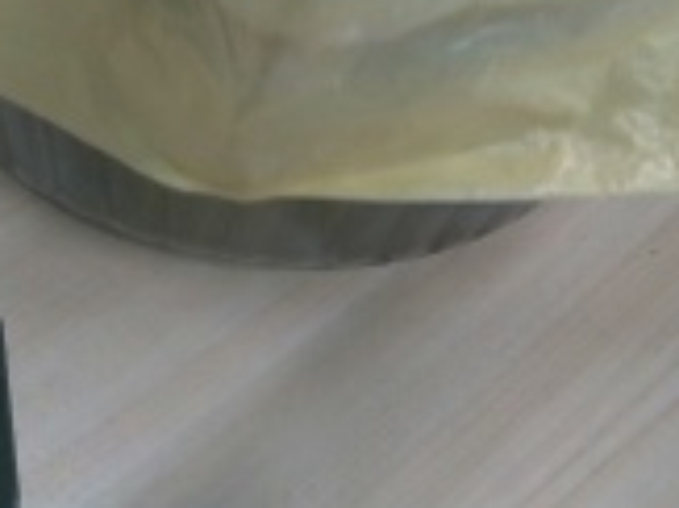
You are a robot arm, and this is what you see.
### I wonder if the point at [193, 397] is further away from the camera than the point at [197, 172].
yes

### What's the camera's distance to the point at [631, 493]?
The depth is 168 millimetres.

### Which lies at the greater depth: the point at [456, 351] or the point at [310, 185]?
The more distant is the point at [456, 351].

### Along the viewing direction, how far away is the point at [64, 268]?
Somewhere near 165 millimetres.

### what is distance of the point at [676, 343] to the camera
About 189 millimetres from the camera.

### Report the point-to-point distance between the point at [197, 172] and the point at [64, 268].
57 millimetres or so.

